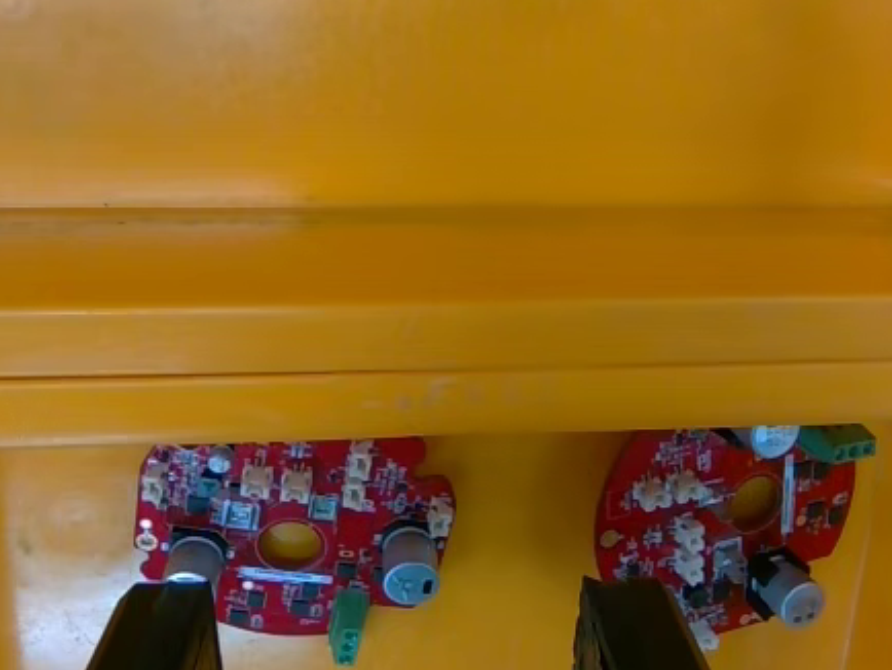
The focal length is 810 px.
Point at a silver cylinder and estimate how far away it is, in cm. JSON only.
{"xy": [407, 562], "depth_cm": 22.6}
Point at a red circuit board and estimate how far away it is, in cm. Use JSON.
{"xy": [679, 512], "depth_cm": 24.0}
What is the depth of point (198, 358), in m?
0.163
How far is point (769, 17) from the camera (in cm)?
22.0
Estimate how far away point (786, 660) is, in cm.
27.5
